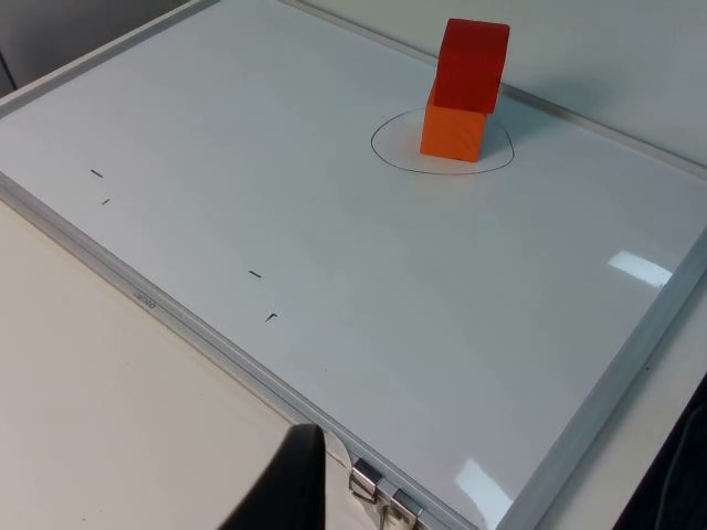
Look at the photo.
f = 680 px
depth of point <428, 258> 51.6 cm
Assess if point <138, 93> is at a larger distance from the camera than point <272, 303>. yes
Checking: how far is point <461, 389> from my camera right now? 44.2 cm
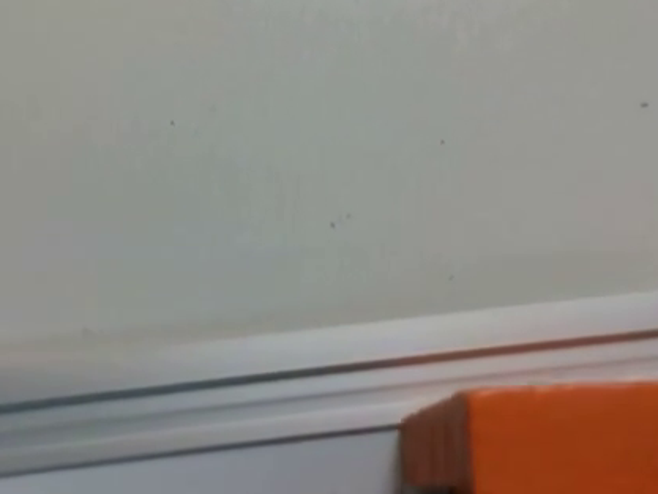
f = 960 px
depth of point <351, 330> 16.2 cm
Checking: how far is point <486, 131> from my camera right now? 17.3 cm
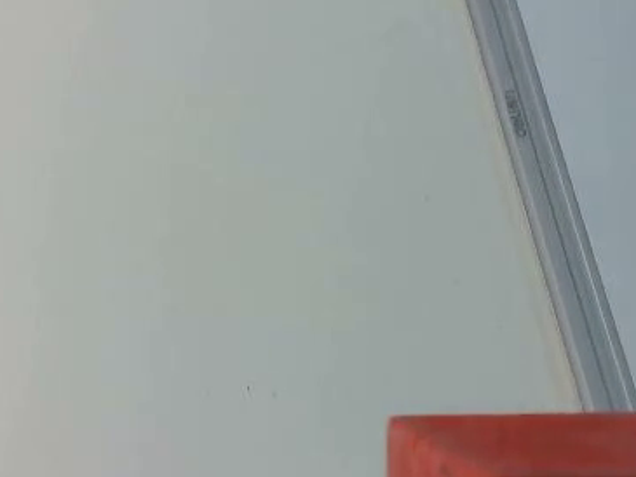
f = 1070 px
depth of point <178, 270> 41.4 cm
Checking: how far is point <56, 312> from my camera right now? 40.3 cm
